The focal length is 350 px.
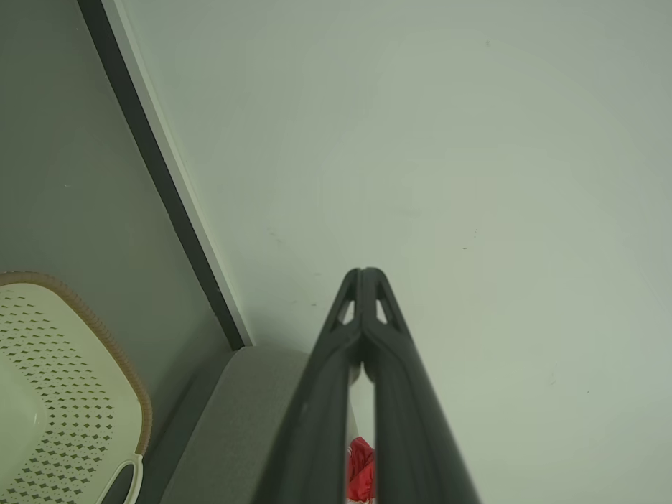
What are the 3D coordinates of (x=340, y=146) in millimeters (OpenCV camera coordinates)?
(7, -132, 439)

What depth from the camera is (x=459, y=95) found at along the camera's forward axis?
386 mm

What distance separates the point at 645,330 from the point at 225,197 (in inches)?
26.91

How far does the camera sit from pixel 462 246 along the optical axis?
47.6cm

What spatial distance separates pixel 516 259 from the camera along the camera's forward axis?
0.46 meters

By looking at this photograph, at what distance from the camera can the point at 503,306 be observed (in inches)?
19.86

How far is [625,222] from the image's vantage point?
1.347 ft

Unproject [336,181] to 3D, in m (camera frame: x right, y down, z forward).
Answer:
(0.001, -0.093, 0.461)

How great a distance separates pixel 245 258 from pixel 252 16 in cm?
34.5

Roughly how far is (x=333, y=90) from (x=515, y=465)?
872mm

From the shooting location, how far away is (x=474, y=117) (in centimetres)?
39.3

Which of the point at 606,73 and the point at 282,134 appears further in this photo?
the point at 282,134

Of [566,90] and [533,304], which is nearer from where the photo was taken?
[566,90]

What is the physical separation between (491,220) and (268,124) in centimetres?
32.0

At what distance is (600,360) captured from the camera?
525mm

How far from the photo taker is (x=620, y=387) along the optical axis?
54.3 centimetres

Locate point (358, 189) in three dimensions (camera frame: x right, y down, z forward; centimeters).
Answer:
(3.0, -8.2, 45.6)

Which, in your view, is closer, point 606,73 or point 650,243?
point 606,73

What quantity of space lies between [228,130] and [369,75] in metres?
0.22

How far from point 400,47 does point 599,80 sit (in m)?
0.22

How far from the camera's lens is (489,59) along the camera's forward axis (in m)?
0.37
